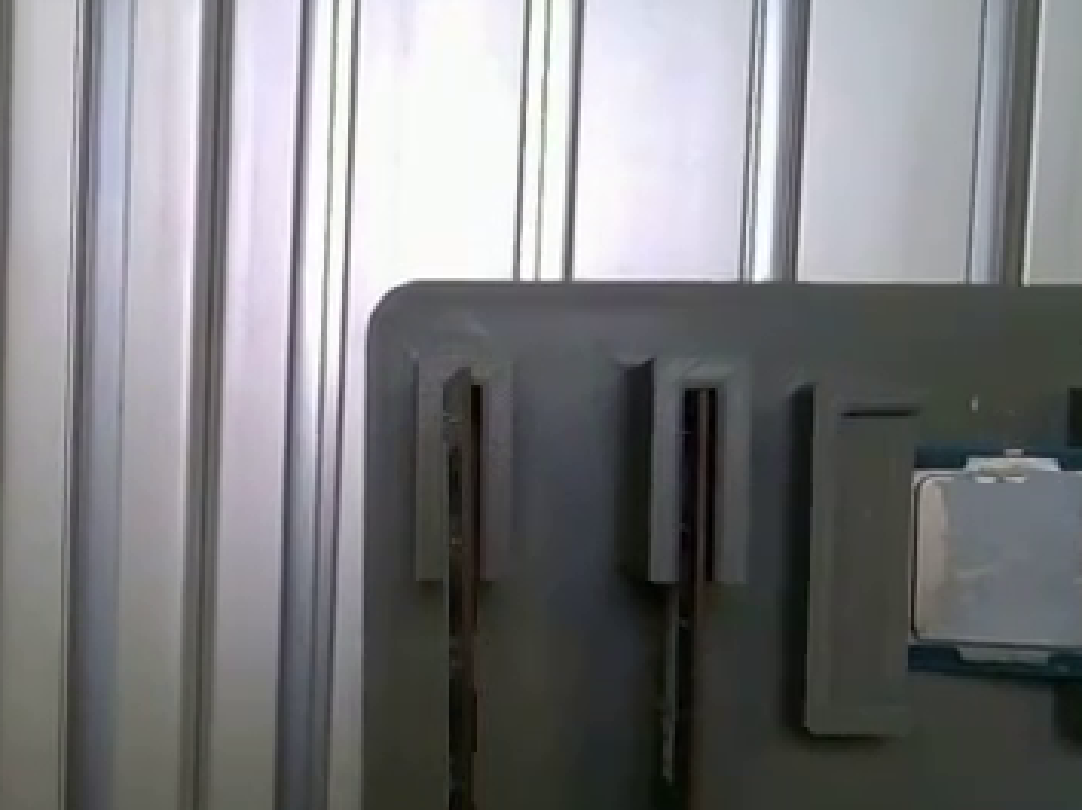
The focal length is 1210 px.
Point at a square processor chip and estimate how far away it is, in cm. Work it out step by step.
Pixel: (1025, 533)
Edges: (1022, 673), (1026, 450)
Size in pixels = sqrt((1026 - 1022)^2 + (673 - 450)^2) = 223 px
Real size ≈ 3.7 cm
Distance from the camera = focal length * real size / size in pixels = 1210 * 3.7 / 223 = 20.1 cm
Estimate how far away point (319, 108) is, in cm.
21.0
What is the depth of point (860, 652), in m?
0.197
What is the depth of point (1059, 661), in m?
0.196
